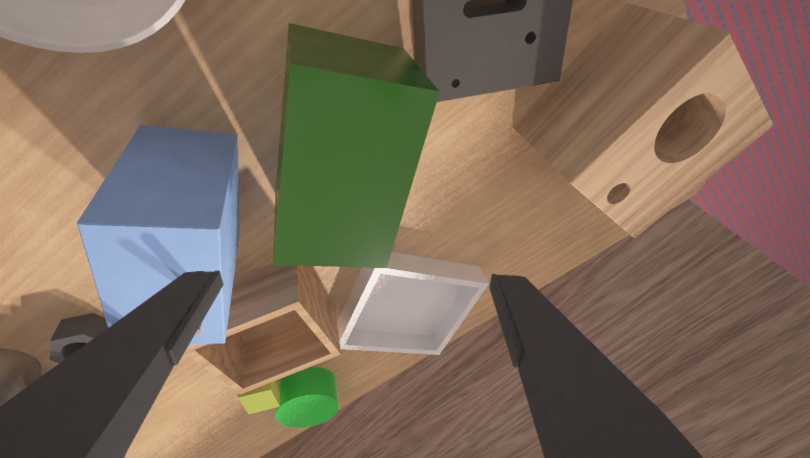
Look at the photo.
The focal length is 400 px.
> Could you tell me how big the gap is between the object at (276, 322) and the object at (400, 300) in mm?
7 millimetres
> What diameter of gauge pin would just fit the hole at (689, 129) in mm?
35 millimetres
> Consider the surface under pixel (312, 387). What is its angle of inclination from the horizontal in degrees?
90 degrees
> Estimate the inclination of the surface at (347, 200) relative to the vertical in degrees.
90 degrees
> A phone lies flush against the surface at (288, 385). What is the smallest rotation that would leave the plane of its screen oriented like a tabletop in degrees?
90 degrees
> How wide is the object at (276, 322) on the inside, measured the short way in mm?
51 millimetres
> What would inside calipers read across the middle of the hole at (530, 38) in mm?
6 millimetres
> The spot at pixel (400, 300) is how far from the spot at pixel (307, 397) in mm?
111 millimetres
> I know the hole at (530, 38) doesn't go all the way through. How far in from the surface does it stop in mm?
6 millimetres
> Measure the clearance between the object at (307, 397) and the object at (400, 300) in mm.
50 millimetres
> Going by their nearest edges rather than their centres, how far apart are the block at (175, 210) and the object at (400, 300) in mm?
84 millimetres
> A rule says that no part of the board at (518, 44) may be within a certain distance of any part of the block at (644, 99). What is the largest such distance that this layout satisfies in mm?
11 millimetres
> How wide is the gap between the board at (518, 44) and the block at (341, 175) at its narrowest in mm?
6 millimetres
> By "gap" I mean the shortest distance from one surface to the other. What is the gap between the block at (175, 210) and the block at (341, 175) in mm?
20 millimetres
